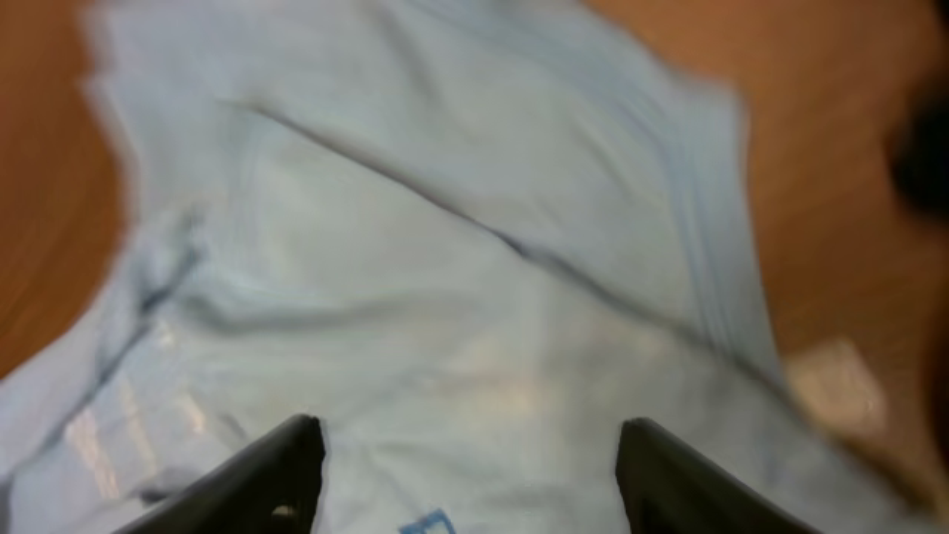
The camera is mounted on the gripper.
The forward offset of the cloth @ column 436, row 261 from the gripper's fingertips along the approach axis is 13 cm.
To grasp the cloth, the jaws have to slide left.
